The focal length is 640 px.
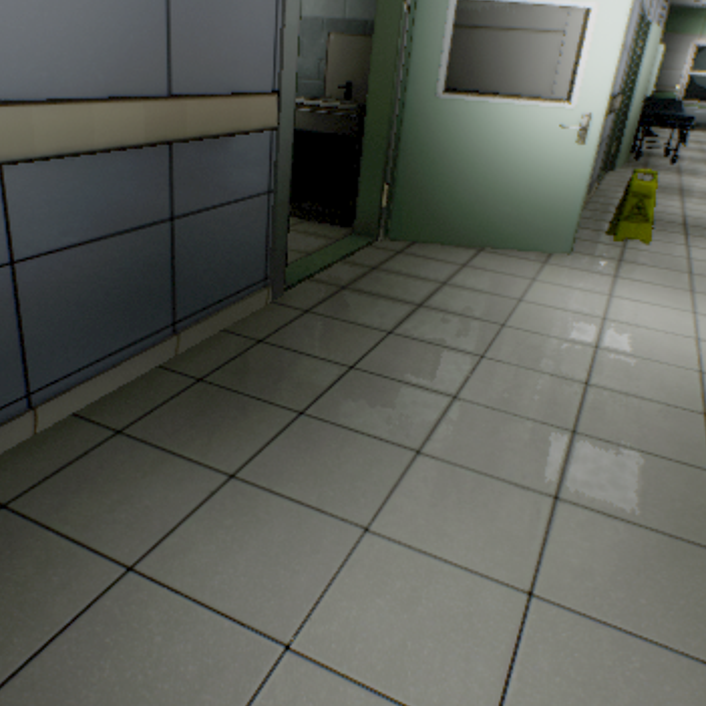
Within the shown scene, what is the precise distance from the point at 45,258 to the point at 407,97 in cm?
323

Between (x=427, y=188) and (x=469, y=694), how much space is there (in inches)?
155

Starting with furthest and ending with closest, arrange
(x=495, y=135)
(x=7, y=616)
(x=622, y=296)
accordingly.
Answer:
(x=495, y=135) → (x=622, y=296) → (x=7, y=616)

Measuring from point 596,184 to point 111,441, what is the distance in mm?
7413

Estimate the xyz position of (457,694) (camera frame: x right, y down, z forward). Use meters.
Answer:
(0.24, 0.79, 1.54)

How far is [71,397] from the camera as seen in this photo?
7.88 ft

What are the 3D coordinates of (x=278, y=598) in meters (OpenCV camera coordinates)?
(-0.20, 0.65, 1.73)

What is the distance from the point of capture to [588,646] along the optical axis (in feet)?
5.62

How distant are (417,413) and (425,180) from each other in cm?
268

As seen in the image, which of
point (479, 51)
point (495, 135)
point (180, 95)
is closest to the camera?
point (180, 95)

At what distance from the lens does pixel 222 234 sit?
3089mm

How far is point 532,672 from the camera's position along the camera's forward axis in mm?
1621

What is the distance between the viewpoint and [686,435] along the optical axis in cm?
277

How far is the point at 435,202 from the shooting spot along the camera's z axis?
4934 millimetres

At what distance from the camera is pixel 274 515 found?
203cm

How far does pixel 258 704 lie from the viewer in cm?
145

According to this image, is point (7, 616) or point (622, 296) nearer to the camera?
point (7, 616)

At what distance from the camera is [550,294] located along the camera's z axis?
4.29 m

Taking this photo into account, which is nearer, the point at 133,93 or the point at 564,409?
the point at 133,93

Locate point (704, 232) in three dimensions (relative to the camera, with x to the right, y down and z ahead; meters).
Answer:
(3.43, -1.20, 6.50)

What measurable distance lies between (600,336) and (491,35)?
2.74m

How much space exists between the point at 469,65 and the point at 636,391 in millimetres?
3237

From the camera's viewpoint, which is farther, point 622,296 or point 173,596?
point 622,296
